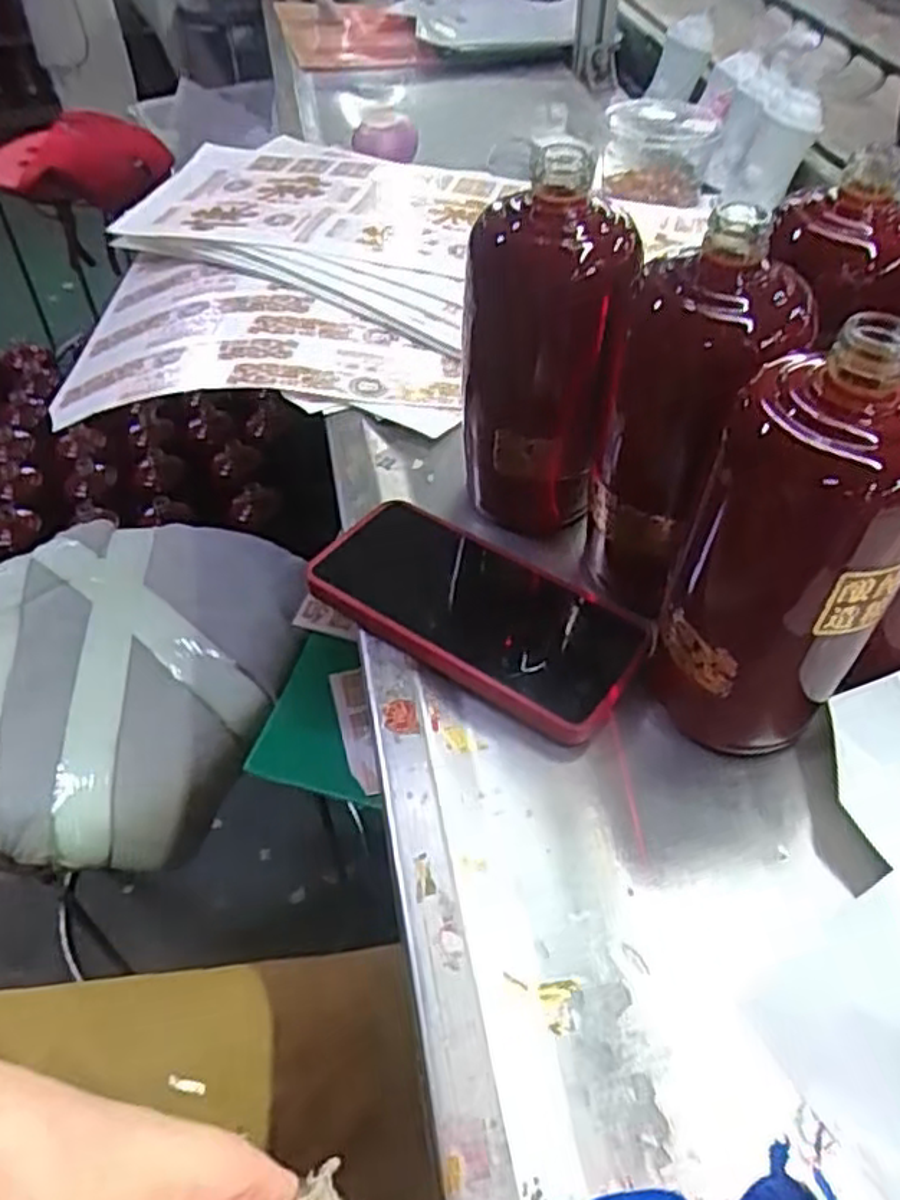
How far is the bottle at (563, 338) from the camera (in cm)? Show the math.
Edges: (583, 142), (496, 524)
Physical size ≈ 20.1 cm
Size in pixels = √((583 - 496)² + (524 - 142)²) = 392 px
Focal length ≈ 870 px
Depth = focal length · physical size / size in pixels = 870 · 20.1 / 392 = 44.6 cm
